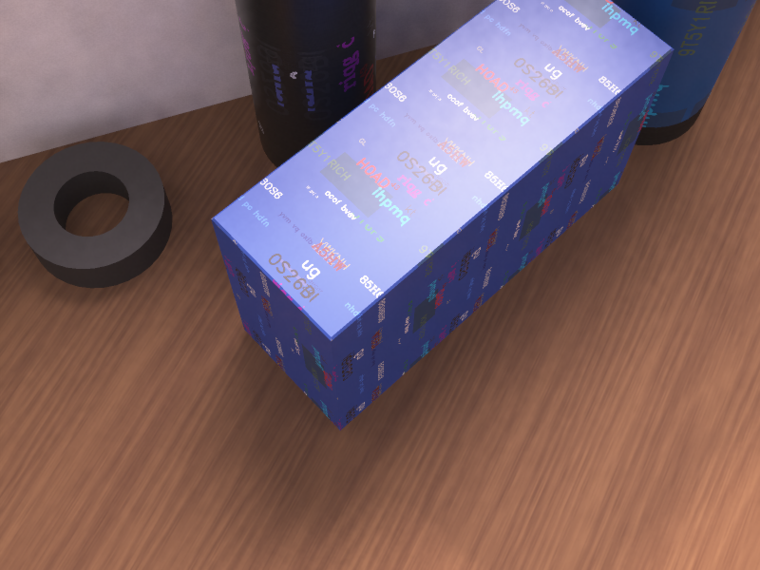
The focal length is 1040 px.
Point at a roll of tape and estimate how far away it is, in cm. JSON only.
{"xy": [82, 182], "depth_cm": 45.4}
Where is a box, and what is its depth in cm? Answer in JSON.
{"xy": [437, 192], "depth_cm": 35.3}
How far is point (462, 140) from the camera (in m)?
0.362
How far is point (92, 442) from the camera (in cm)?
41.8
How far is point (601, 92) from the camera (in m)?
0.371
